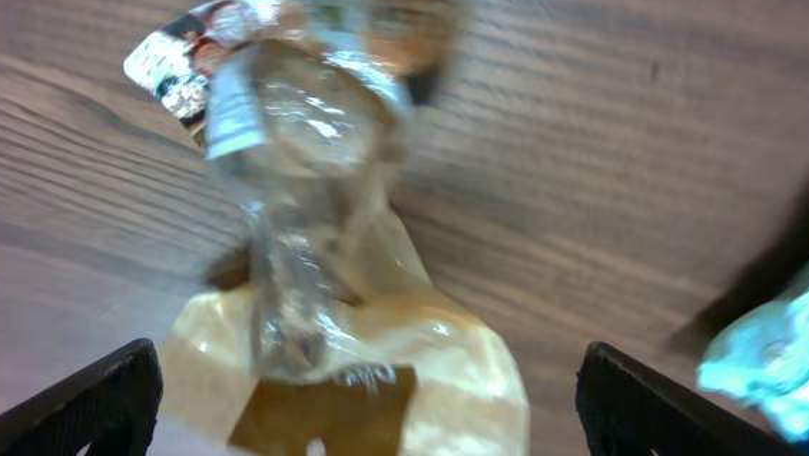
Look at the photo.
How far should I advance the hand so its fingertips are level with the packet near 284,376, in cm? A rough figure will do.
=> 6 centimeters
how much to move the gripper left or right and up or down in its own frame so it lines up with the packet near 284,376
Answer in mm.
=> left by 33 millimeters; down by 66 millimeters
